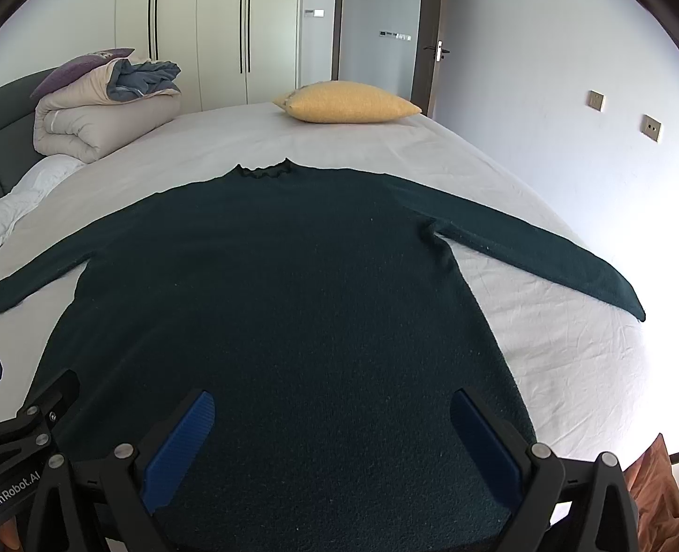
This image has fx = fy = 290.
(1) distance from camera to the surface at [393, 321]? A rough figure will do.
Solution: 10 inches
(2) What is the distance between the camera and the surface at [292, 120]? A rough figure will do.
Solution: 33 inches
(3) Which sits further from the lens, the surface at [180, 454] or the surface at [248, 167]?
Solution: the surface at [248, 167]
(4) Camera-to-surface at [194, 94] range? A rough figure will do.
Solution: 68 inches
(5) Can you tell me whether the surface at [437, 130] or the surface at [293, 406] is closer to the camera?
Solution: the surface at [293, 406]
